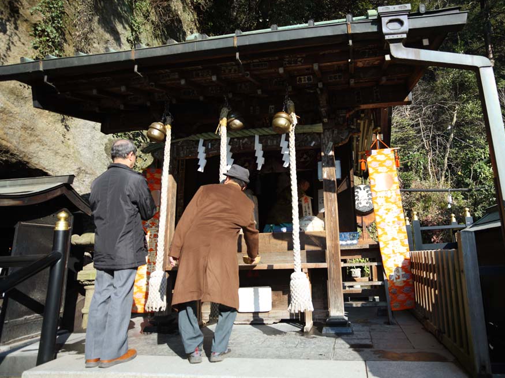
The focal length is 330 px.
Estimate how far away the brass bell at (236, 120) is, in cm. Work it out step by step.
Endpoints: (234, 113), (234, 130)
True size ≈ 25.6 cm
Apparent size = 130 - 113 = 17 px
Depth = focal length × true size / apparent size = 330 × 25.6 / 17 = 496.9 cm
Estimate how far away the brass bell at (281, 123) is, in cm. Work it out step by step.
Endpoints: (282, 111), (282, 133)
True size ≈ 30.0 cm
Apparent size = 133 - 111 = 22 px
Depth = focal length × true size / apparent size = 330 × 30.0 / 22 = 450.0 cm
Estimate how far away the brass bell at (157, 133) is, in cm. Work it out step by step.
Endpoints: (156, 121), (156, 141)
True size ≈ 30.1 cm
Apparent size = 141 - 121 = 20 px
Depth = focal length × true size / apparent size = 330 × 30.1 / 20 = 496.6 cm
